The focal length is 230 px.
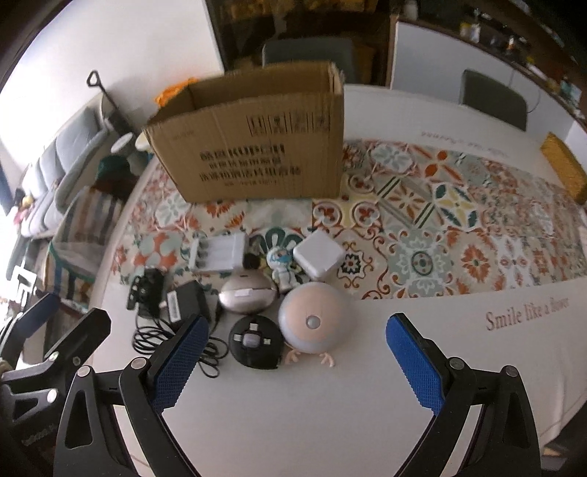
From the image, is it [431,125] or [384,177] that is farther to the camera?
[431,125]

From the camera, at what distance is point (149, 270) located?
0.255 meters

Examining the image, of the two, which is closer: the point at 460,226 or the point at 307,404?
the point at 307,404

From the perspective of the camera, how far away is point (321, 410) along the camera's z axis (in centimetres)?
18.5

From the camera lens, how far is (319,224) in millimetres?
287

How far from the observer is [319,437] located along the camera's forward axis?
0.171 meters

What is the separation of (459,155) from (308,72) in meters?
0.331

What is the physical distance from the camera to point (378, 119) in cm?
40.5

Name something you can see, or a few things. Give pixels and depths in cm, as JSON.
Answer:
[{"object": "white table", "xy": [294, 411], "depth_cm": 18.7}]

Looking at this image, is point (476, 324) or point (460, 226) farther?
point (460, 226)

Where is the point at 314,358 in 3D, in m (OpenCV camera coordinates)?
(0.018, 0.108, 0.213)

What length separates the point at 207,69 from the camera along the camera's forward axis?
1074 mm

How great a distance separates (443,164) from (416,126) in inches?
5.11

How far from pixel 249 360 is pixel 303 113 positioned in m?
0.241

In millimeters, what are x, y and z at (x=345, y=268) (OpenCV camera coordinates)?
(56, 18, 256)

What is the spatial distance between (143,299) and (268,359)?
0.167 m

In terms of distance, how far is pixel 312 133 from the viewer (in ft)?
0.685

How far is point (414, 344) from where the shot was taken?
0.080 m
